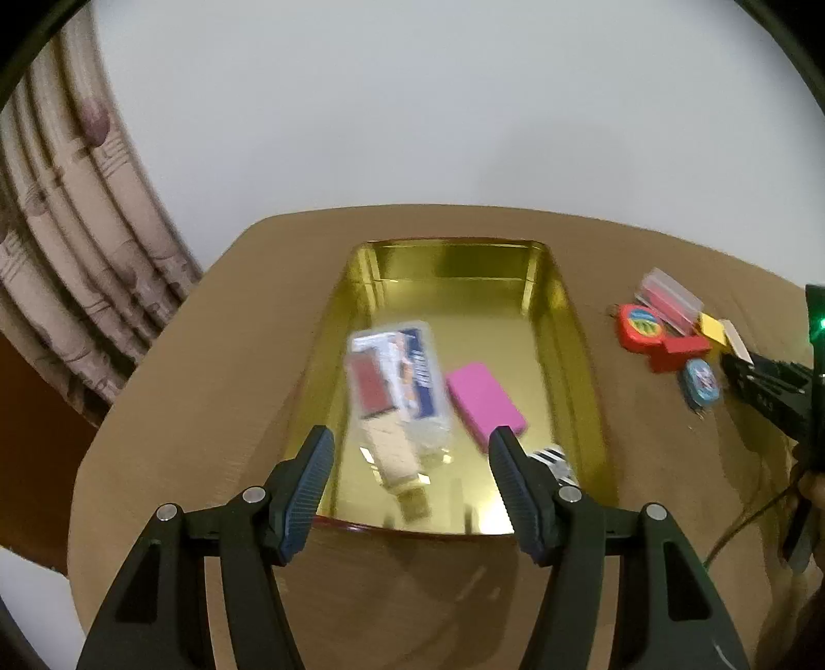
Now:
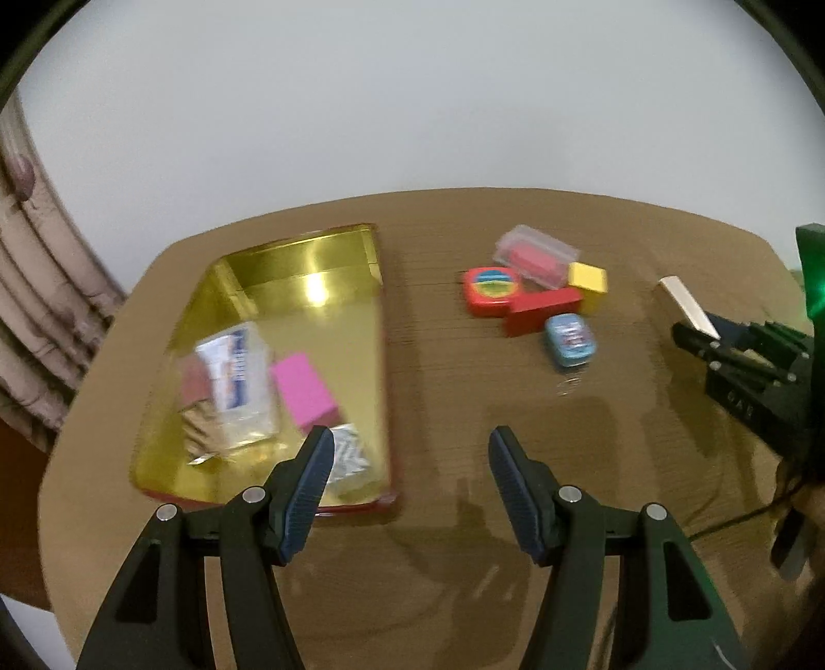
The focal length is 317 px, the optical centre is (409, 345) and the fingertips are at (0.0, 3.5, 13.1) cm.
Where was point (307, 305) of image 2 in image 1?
[450, 310]
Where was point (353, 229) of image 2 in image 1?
[524, 244]
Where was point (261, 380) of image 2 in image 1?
[442, 389]
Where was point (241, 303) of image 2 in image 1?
[374, 295]
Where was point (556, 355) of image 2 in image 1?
[693, 395]
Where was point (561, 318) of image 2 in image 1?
[695, 362]
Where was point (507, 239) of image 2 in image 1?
[647, 280]
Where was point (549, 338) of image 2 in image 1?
[688, 379]
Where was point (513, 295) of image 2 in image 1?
[660, 336]
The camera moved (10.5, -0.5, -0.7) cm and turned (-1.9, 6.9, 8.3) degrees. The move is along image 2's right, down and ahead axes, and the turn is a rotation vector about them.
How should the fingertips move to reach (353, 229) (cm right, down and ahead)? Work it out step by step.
Same point in image 1: (524, 244)
Lens distortion: too large to triangulate
Estimated depth: about 27.1 cm
Right of the camera: about -5.1 cm
Down from the camera: about -10.5 cm
Offset = (right, down, depth) - fingertips = (-5.1, -10.5, 27.1) - (0.0, 3.5, 13.1) = (-5.1, -14.0, 14.0) cm
Between the fingers? no
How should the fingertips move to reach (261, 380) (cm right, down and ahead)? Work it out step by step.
Same point in image 1: (442, 389)
Lens distortion: too large to triangulate
Estimated depth: about 20.8 cm
Right of the camera: about -10.5 cm
Down from the camera: about 2.5 cm
Offset = (right, down, depth) - fingertips = (-10.5, 2.5, 20.8) - (0.0, 3.5, 13.1) = (-10.5, -1.0, 7.7) cm
Between the fingers? no
